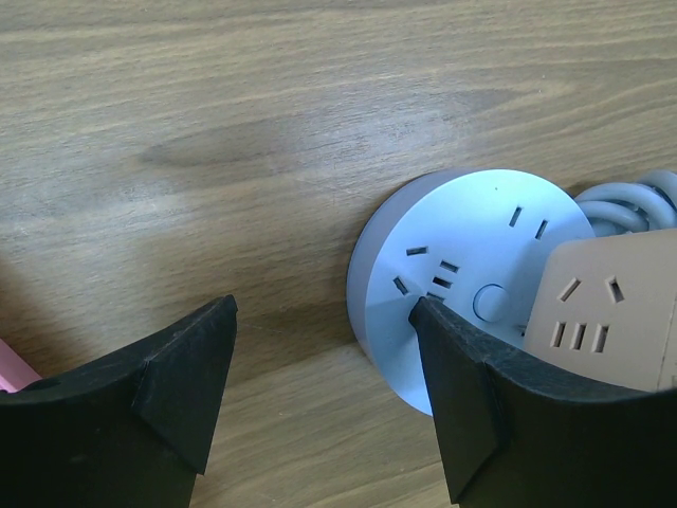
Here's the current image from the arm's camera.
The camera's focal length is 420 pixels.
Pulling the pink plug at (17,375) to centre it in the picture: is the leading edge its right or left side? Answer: right
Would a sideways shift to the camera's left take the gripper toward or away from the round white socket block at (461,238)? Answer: away from
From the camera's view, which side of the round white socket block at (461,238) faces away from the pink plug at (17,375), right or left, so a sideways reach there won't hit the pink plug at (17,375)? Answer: right
